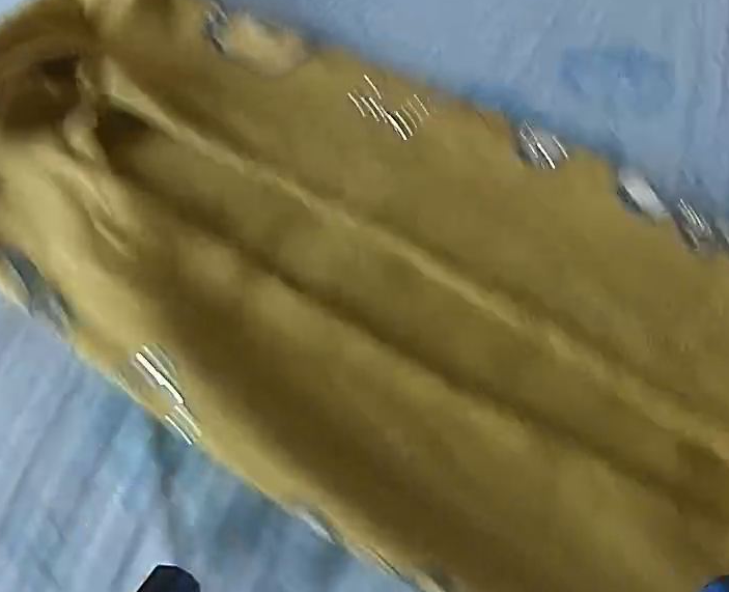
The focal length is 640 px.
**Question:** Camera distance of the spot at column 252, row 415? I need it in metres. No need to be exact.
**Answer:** roughly 0.20 metres

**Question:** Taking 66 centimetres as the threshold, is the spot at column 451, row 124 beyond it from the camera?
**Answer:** no

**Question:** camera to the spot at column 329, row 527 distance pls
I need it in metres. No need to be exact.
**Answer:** roughly 0.18 metres

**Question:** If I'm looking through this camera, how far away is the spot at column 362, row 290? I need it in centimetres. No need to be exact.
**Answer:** roughly 23 centimetres

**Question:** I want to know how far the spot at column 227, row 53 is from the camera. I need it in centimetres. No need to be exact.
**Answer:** roughly 32 centimetres

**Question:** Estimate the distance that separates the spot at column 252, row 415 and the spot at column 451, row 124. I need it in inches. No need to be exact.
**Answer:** roughly 6 inches

